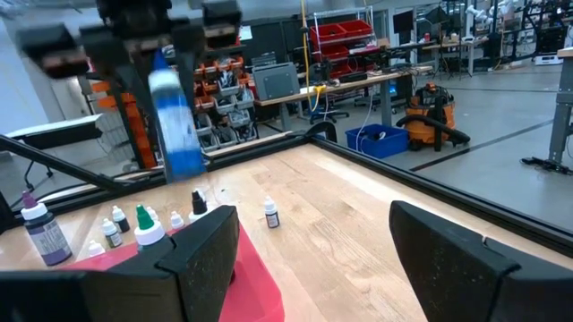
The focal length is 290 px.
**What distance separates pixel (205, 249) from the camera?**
I'd estimate 7.1 cm.

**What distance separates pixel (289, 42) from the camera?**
I'd estimate 365.4 cm.

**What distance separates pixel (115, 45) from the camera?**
I'd estimate 23.3 cm.

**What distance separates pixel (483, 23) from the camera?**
I'd estimate 429.5 cm.

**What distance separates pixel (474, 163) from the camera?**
I'd estimate 225.1 cm.

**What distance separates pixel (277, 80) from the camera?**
I'd estimate 224.1 cm.

